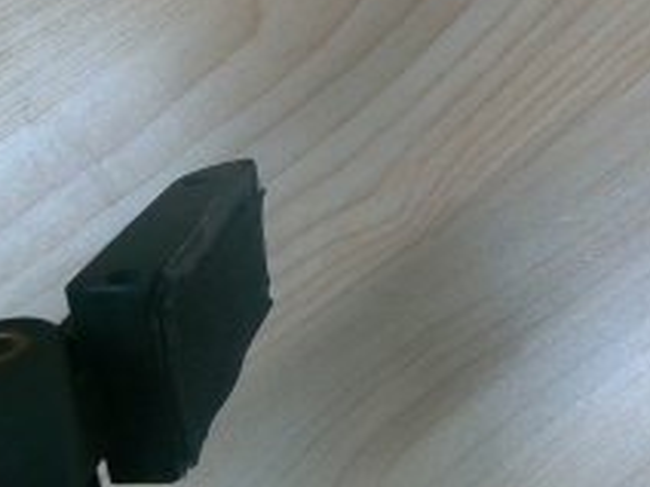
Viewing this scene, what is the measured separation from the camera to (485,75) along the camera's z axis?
0.575 feet

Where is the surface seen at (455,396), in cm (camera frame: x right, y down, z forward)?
(3.3, 3.9, 16.7)

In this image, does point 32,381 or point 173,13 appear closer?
point 32,381

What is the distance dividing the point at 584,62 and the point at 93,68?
131mm

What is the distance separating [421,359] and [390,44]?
8.5 centimetres

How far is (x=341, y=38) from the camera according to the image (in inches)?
7.11

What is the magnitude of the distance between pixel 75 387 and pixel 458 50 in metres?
0.14

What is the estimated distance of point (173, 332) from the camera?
7.9 centimetres

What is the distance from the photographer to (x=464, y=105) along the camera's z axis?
17.5 cm

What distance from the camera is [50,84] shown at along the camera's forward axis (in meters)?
0.19

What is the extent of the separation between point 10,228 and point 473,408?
125 millimetres

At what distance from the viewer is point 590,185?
0.555ft

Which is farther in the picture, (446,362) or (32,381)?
(446,362)

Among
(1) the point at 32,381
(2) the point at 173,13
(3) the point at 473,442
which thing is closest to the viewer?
(1) the point at 32,381

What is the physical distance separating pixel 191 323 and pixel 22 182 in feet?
0.39

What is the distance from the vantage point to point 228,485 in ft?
0.56

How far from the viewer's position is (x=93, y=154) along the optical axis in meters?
0.18

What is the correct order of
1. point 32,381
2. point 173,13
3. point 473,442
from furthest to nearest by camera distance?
point 173,13, point 473,442, point 32,381

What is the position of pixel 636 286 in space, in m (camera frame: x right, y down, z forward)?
(0.082, 0.012, 0.165)

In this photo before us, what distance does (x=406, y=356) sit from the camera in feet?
0.56

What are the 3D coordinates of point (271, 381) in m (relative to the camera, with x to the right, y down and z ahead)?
(-0.012, 0.034, 0.172)
